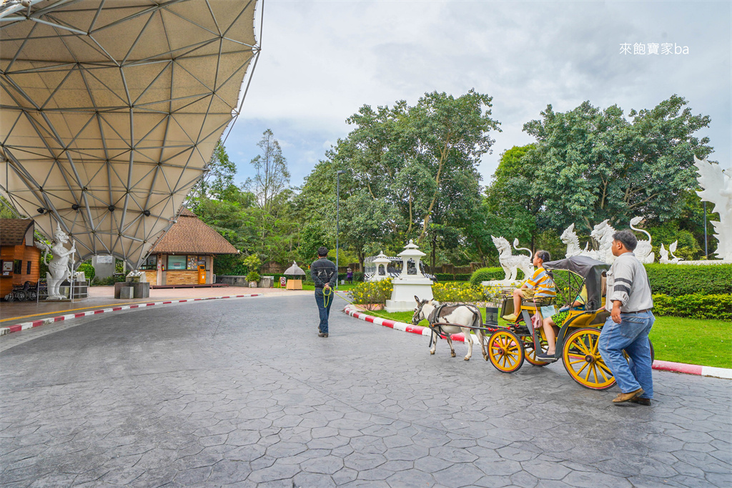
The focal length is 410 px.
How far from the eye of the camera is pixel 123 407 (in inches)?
177

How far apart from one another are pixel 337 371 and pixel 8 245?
20.0m

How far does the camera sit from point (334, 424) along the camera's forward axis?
400 centimetres

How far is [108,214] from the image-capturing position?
19.0m

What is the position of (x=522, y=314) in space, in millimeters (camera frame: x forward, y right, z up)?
(6113, 2366, -1062)

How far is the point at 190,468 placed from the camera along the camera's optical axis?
311 centimetres

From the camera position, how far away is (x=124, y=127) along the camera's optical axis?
50.1 feet

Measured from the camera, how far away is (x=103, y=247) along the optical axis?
20.2m

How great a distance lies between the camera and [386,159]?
33125 millimetres

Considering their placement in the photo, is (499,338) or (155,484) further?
(499,338)

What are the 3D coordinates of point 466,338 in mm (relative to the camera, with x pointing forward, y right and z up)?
(7312, 1812, -1709)

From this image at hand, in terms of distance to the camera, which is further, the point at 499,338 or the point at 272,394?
the point at 499,338

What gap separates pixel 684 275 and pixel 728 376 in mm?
7928

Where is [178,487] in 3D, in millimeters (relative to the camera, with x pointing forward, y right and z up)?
(2832, -1311, -1700)

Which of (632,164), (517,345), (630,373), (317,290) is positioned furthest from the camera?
(632,164)

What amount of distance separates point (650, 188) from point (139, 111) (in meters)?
33.8

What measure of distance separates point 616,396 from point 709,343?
4639 mm

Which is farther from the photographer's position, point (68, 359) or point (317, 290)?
point (317, 290)

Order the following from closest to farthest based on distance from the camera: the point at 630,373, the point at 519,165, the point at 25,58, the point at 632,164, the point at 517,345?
the point at 630,373 → the point at 517,345 → the point at 25,58 → the point at 632,164 → the point at 519,165

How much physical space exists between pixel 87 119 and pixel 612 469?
17659mm

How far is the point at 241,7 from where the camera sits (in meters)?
12.0

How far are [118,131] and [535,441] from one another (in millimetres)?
17060

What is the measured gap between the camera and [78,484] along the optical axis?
2.86 m
